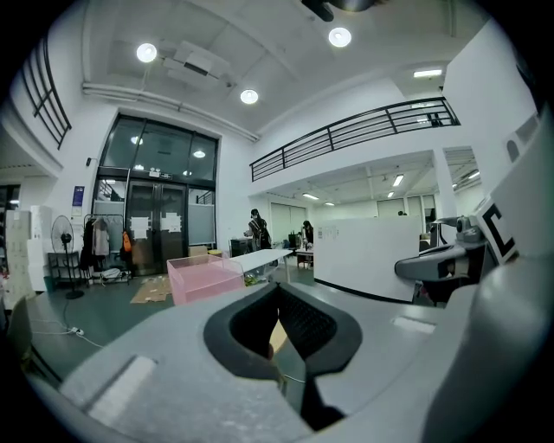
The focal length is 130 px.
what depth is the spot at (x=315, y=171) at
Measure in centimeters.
296.4 cm
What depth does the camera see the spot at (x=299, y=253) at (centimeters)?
327.4 cm
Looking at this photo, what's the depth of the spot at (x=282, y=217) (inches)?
238.1 in
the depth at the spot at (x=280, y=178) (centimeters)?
372.0 cm
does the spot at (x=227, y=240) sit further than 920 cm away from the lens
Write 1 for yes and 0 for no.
0
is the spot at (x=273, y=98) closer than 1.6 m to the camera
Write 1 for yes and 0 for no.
0
